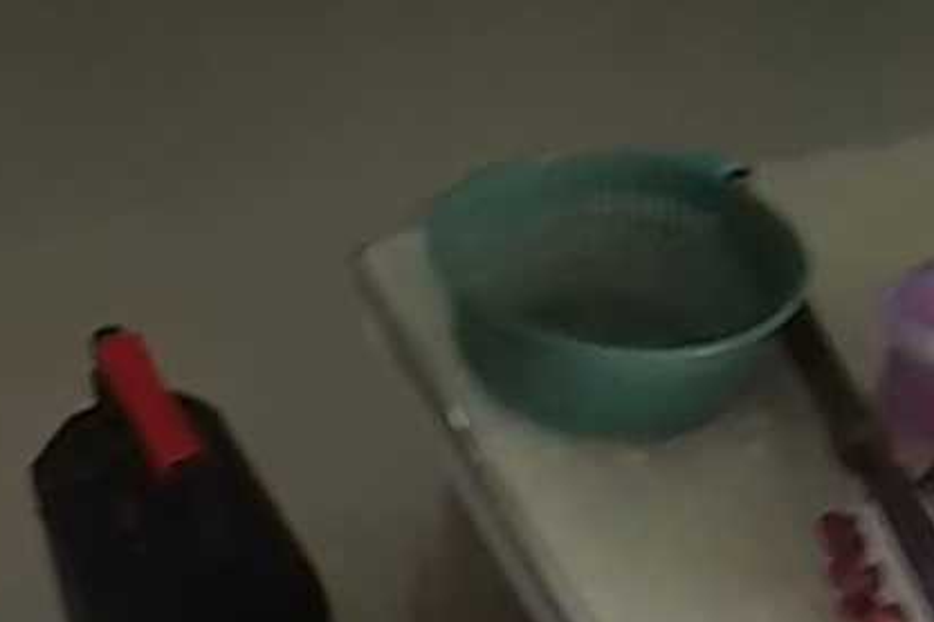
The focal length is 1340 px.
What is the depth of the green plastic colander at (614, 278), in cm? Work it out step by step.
Endpoints: (435, 271), (807, 271)
Actual size ≈ 17.2 cm
Size in the image = 807 − 435 = 372 px
Distance = focal length × actual size / size in the image = 1340 × 17.2 / 372 = 62.0 cm
